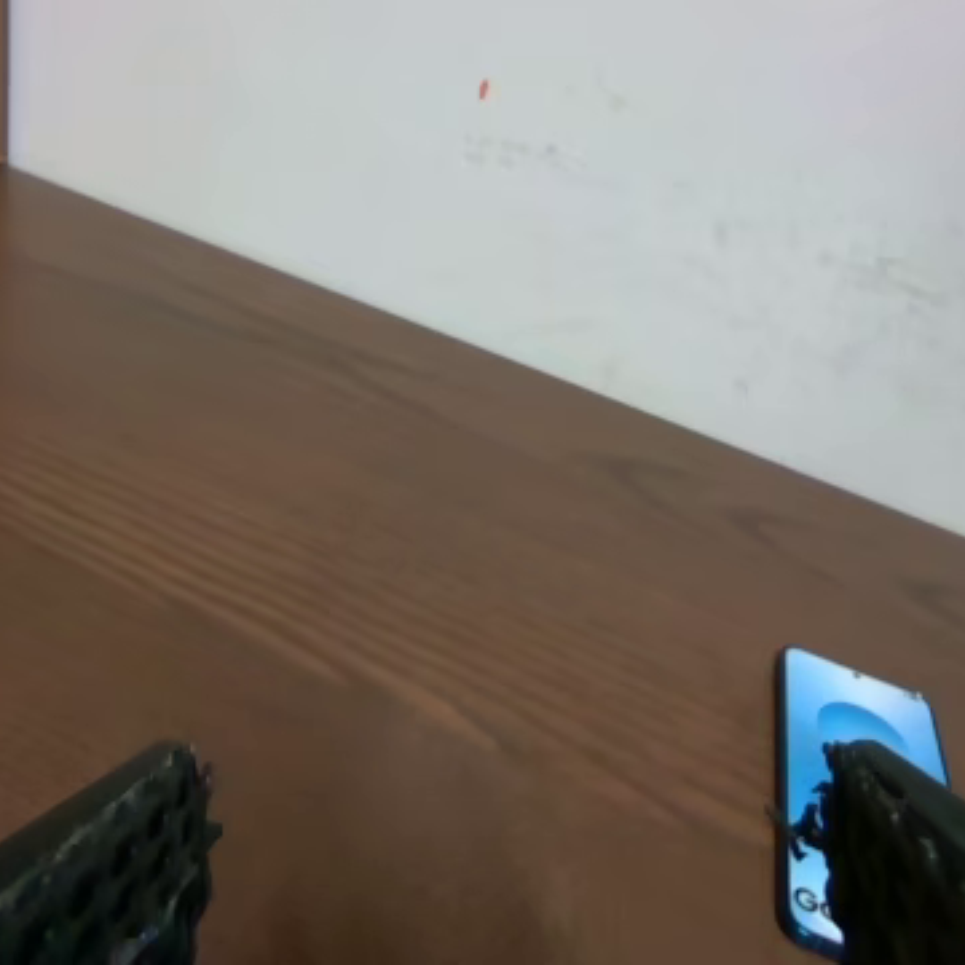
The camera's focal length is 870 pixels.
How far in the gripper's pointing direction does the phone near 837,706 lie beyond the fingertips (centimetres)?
About 23.3 cm.
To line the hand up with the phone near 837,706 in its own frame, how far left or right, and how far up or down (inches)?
Right: 5.8 in, then down: 7.4 in.
